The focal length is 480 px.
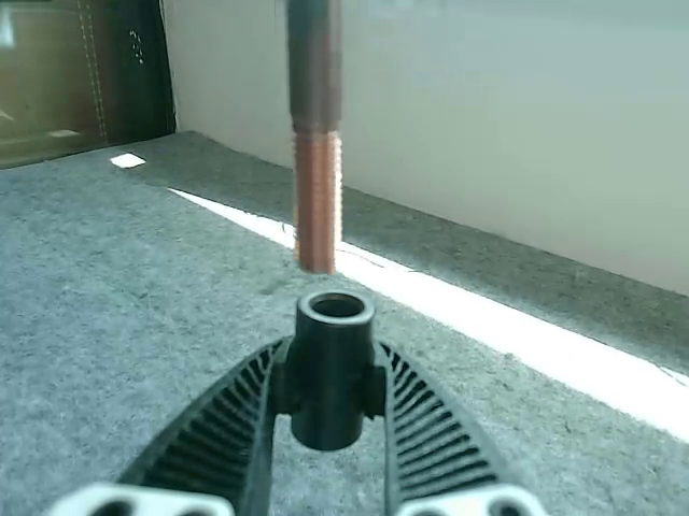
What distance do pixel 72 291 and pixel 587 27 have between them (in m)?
0.456

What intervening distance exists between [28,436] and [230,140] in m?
0.514

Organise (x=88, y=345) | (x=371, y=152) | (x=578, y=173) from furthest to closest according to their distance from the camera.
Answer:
1. (x=371, y=152)
2. (x=578, y=173)
3. (x=88, y=345)

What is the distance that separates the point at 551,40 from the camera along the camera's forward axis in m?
0.411

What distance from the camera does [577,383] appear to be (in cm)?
31.5

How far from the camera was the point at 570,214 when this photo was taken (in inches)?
17.78

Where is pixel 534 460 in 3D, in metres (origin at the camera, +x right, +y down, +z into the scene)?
(0.095, 0.108, 0.260)

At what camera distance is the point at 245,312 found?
0.360 m

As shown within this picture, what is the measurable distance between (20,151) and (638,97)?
2.358 feet

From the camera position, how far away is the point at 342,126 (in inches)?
22.41

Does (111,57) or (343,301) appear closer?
(343,301)

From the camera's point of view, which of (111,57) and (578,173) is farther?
(111,57)

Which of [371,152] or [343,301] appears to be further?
[371,152]

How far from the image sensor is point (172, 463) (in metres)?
0.082

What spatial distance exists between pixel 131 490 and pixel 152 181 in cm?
56.2

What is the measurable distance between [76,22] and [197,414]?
0.749 m

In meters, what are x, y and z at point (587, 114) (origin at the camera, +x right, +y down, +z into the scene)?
(0.196, -0.123, 0.415)

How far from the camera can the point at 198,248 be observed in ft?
1.445

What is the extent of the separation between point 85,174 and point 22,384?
0.368m

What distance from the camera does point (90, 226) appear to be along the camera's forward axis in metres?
0.469

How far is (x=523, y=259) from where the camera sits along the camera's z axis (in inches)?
17.93

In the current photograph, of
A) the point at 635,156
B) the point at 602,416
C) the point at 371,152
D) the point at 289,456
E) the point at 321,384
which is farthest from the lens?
the point at 371,152

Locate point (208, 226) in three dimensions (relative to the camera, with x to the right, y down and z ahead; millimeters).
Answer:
(-147, -32, 481)
